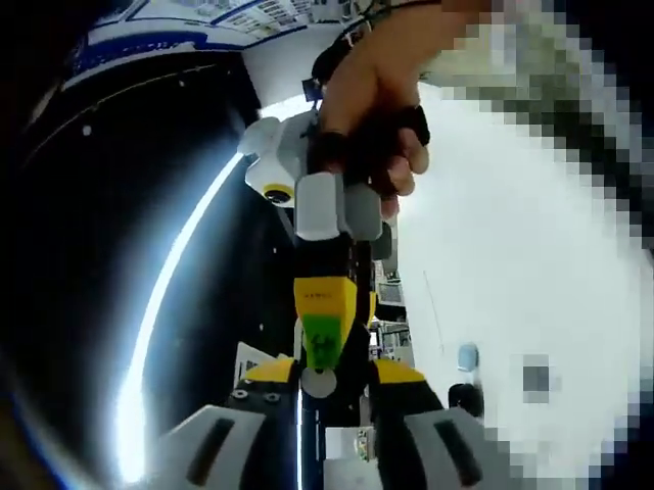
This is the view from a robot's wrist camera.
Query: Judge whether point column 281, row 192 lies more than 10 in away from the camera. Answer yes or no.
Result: no
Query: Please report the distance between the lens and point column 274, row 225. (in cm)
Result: 424.8 cm
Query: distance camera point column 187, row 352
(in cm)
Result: 163.4 cm
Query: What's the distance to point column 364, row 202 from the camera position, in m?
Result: 0.113 m
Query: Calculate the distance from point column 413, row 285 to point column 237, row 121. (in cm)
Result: 403.5 cm
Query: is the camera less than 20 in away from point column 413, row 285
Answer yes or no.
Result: no
